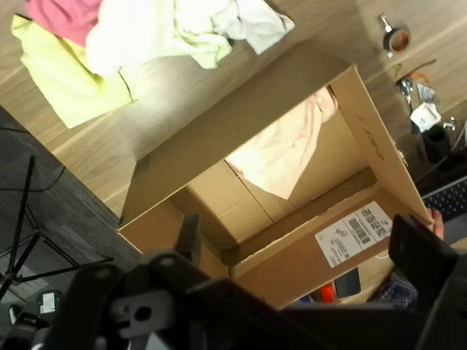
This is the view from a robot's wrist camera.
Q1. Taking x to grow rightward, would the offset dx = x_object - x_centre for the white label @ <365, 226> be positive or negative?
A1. Positive

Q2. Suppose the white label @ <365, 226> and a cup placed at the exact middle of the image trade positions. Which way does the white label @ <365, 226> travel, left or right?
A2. Left

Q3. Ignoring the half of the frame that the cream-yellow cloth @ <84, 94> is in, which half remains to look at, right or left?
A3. Right

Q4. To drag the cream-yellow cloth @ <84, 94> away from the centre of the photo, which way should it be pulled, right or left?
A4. Left

